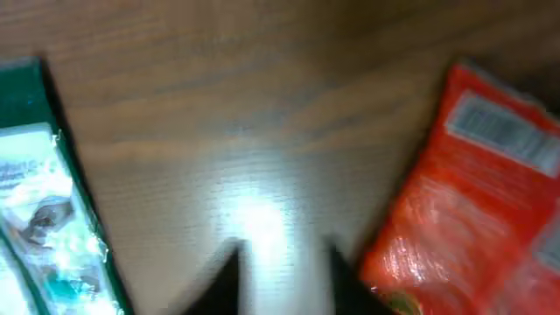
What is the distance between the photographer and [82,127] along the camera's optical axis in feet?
0.62

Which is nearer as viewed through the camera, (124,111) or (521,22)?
(521,22)

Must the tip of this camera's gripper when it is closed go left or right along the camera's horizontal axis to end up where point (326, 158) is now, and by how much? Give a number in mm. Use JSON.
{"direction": "right", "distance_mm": 30}

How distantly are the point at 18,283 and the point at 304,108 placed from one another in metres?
0.27

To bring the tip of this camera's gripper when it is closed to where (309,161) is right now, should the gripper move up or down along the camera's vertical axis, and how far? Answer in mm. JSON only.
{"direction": "up", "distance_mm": 32}

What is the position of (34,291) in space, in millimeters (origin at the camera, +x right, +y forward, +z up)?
(-195, 226, -109)

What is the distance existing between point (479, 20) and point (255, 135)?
0.13 m

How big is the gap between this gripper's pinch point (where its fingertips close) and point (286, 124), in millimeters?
93

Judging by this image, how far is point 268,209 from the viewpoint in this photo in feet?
0.63

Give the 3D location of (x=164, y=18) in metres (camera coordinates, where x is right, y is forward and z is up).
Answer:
(-0.064, 0.161, 0.078)

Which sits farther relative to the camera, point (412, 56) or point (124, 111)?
point (124, 111)

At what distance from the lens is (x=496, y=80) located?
14.7 cm

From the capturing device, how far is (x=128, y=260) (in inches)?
8.70

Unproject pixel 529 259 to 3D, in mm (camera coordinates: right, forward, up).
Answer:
(143, 160, -58)

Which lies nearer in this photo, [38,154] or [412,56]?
[412,56]

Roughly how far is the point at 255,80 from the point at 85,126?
12.1cm

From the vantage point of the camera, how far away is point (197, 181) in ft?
0.63

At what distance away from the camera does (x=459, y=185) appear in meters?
0.16

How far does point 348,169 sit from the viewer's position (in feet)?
0.57

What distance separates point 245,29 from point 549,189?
7.17 inches

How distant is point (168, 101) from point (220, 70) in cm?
4.0

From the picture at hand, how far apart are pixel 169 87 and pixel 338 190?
0.401 feet

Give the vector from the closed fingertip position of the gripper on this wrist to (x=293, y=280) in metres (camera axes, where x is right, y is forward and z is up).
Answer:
(0.012, 0.111, -0.056)

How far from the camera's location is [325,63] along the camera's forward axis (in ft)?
0.52

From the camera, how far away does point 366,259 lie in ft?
0.63
